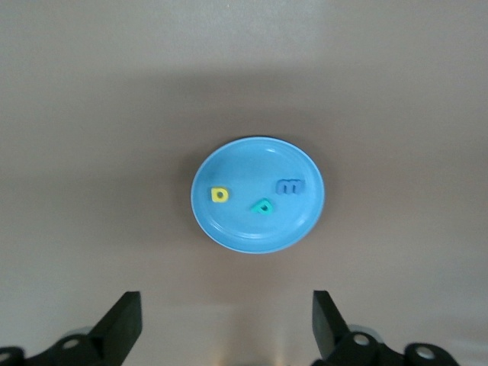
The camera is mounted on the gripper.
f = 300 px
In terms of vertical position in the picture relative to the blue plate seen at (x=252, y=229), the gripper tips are further down.
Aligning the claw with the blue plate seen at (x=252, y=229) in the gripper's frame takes 1.9 cm right and 3.6 cm down.
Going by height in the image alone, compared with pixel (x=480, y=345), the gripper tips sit higher.
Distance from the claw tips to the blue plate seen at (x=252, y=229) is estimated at 32.1 cm.
